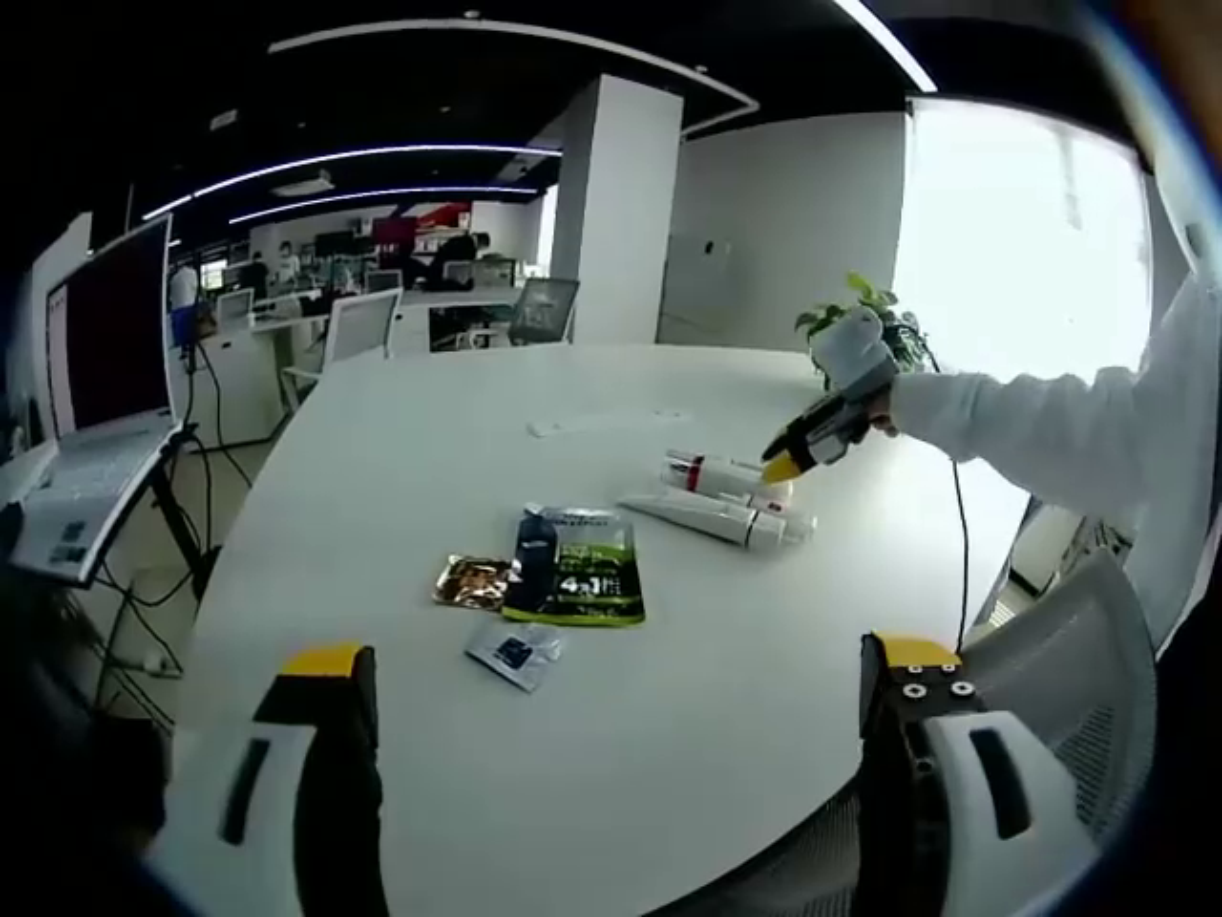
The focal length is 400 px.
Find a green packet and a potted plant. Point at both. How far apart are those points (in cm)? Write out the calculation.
Green packet: at (575, 574), depth ≈ 35.1 cm
Potted plant: at (902, 333), depth ≈ 86.2 cm
Gap in the image plane ≈ 92.2 cm
Depth gap = 86.2 - 35.1 = 51.1 cm
Distance = √(gap in the image plane² + depth gap²) = √(92.2² + 51.1²) = 105.4 cm
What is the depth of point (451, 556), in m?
0.352
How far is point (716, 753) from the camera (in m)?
0.207
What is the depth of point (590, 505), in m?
0.455
